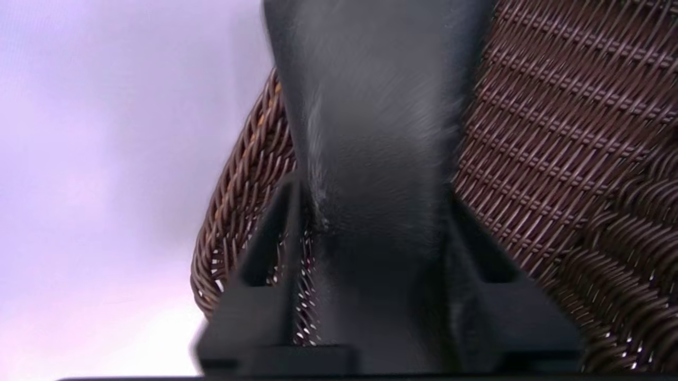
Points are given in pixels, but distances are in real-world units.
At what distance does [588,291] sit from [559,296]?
1.8cm

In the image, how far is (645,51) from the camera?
0.172 m

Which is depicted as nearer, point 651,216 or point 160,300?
point 651,216

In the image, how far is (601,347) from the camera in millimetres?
135

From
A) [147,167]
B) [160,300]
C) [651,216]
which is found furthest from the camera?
[160,300]

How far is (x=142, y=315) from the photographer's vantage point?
24.3 cm

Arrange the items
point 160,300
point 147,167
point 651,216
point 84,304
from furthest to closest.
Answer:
point 160,300 > point 84,304 > point 147,167 > point 651,216

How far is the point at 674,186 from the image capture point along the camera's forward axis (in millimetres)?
152

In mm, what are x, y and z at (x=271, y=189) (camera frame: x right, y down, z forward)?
(-39, -2, 202)

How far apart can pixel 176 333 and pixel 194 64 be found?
21.6 cm

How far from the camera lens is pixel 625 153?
0.176 meters

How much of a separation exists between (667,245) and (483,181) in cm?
9.2

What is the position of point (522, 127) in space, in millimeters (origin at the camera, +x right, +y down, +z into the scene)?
(110, -39, 203)

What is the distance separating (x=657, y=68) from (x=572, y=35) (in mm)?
43

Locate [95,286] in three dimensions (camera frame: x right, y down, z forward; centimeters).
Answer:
(-14.9, 5.7, 20.6)

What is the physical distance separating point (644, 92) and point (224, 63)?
0.215 meters

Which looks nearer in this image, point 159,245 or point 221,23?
point 221,23

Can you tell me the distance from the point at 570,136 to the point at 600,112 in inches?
0.71

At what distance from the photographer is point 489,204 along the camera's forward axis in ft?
0.695

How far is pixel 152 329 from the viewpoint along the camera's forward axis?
0.847ft

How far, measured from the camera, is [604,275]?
15.8 centimetres

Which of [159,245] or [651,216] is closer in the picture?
[651,216]

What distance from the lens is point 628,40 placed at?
0.577ft
